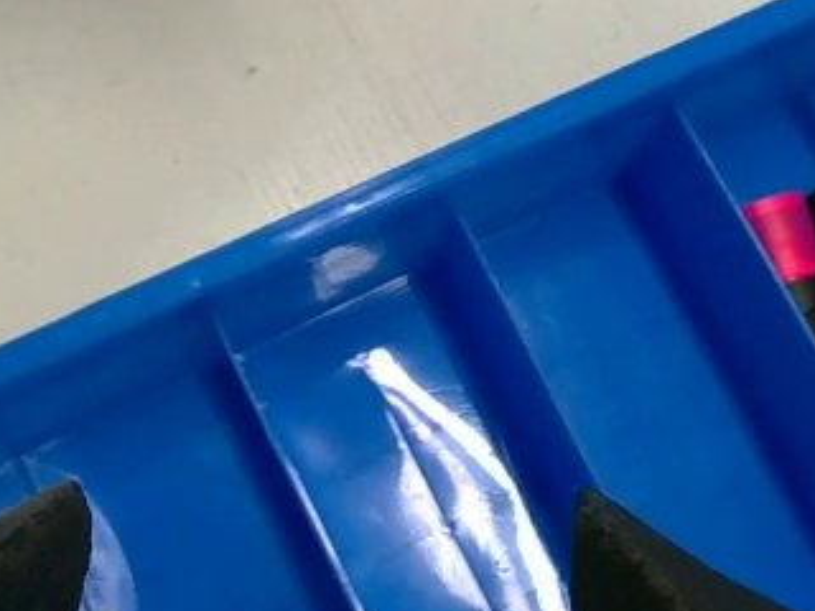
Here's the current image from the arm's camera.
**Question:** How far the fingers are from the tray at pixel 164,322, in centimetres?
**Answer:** 15.4

